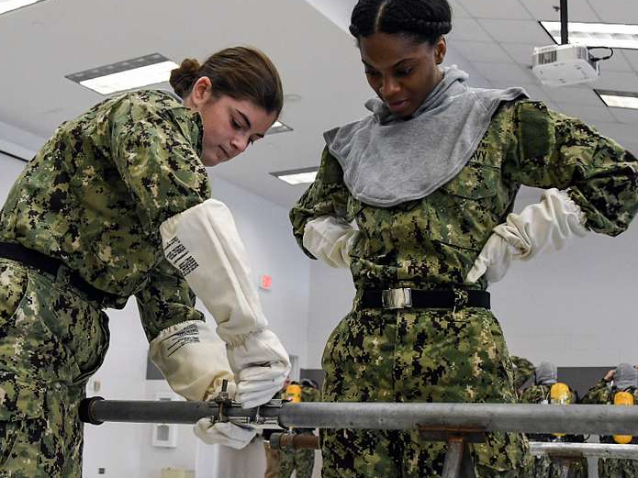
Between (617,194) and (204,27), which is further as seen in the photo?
(204,27)

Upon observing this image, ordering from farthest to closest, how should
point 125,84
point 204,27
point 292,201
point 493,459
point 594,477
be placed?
point 292,201 > point 594,477 > point 125,84 > point 204,27 > point 493,459

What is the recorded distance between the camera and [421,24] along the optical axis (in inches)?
81.5

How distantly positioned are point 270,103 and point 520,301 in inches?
455

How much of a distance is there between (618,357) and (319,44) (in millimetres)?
6242

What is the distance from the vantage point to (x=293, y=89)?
964 cm

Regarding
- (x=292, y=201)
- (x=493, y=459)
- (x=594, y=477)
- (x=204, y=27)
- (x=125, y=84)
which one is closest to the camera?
(x=493, y=459)

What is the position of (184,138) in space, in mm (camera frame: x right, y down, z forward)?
(-244, -184, 1756)

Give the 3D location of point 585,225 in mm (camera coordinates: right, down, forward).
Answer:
(595, -31, 2126)

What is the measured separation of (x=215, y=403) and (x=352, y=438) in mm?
402

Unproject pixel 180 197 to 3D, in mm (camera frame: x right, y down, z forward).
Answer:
(-236, -70, 1641)

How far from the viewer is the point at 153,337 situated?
2.29 meters

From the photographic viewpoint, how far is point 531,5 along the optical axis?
8182 mm

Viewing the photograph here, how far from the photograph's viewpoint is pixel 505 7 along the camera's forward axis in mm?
8352

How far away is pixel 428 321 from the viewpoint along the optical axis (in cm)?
197

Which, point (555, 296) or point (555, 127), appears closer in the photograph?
point (555, 127)

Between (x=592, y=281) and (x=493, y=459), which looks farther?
(x=592, y=281)

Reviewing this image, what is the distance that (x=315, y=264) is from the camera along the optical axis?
1489cm

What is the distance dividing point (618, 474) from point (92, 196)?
9211 millimetres

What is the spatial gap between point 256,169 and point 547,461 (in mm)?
5253

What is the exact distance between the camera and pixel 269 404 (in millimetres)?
1703

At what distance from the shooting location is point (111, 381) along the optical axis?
1162 cm

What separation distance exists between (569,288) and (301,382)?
3924 millimetres
